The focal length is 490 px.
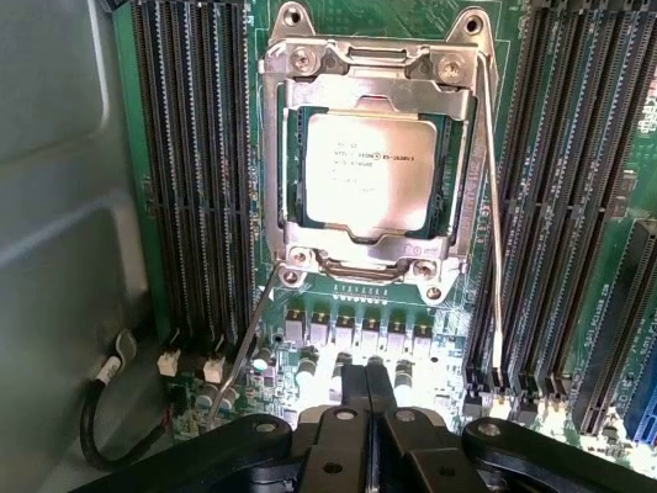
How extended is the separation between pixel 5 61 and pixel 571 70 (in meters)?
0.16

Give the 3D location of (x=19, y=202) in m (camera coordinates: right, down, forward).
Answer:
(-0.089, -0.013, 0.137)

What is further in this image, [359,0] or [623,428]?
[623,428]

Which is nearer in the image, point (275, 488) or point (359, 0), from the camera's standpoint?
point (275, 488)

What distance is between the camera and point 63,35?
14.7cm

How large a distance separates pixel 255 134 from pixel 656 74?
12.8cm

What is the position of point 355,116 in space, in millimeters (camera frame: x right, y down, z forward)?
(9, -42, 158)

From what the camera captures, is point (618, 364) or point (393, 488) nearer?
point (393, 488)

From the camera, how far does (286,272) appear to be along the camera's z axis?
0.642 ft

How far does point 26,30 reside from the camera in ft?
0.43

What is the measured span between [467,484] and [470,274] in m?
0.11

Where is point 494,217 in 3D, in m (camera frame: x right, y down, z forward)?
(0.058, -0.010, 0.168)

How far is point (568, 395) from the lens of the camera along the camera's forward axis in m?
0.20

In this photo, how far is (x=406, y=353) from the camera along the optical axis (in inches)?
7.92

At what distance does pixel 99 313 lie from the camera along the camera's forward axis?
0.19 meters

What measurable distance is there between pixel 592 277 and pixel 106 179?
18.1 cm

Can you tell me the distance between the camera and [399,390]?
0.20 meters

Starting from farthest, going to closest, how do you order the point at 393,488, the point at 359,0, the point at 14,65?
the point at 359,0 → the point at 14,65 → the point at 393,488

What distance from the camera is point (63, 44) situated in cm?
14.8

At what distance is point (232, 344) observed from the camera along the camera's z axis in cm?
21.1

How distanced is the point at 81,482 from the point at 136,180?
11.7cm

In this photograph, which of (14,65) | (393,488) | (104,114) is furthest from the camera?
(104,114)
